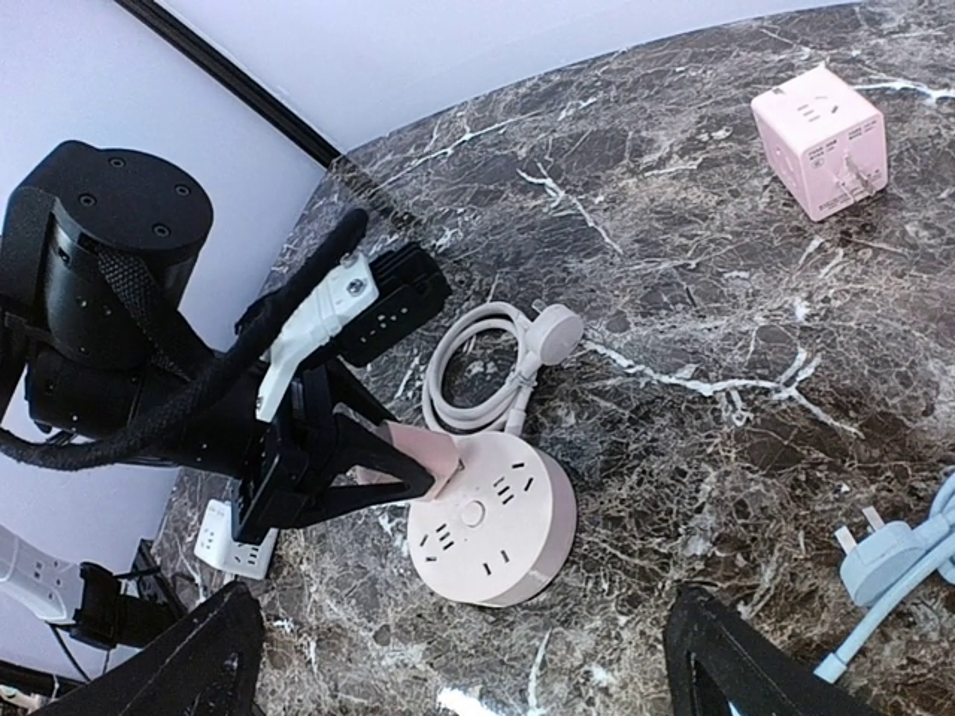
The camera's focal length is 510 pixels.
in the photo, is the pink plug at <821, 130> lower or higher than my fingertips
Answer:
In the photo, the pink plug at <821, 130> appears higher than the fingertips.
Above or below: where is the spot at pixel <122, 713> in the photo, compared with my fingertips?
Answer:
The spot at pixel <122, 713> appears below the fingertips in the photo.
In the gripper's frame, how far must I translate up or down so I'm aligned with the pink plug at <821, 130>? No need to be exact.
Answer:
The gripper should go 4 in up.
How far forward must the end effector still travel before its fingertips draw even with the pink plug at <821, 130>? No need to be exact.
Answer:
7 in ahead.
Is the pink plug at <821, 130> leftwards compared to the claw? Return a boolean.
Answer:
false
